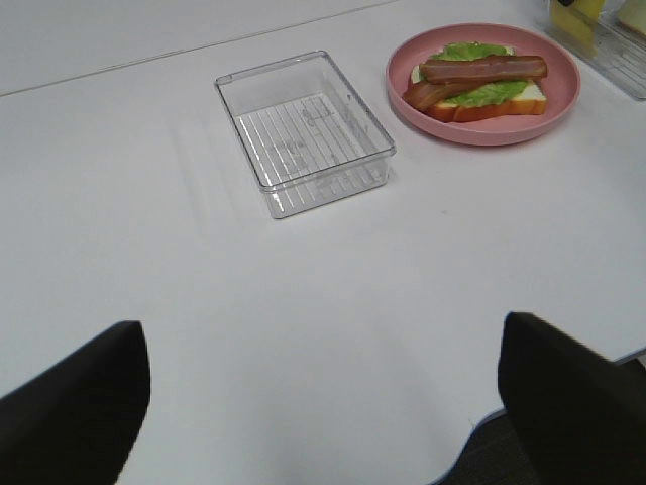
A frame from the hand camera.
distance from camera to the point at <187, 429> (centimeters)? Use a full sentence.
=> The range from the camera to the point at <187, 429> is 35.3 cm.
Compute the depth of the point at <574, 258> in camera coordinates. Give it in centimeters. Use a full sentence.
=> Measured from the camera, the point at <574, 258> is 42.9 cm away.
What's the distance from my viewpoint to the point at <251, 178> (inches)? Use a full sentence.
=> The point at <251, 178> lies at roughly 20.3 in from the camera.
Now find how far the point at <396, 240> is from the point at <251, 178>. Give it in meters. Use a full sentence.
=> The real-world distance between the point at <251, 178> and the point at <396, 240> is approximately 0.166 m.
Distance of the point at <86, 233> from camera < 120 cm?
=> Yes.
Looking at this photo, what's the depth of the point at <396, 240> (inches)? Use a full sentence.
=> The point at <396, 240> lies at roughly 17.8 in from the camera.
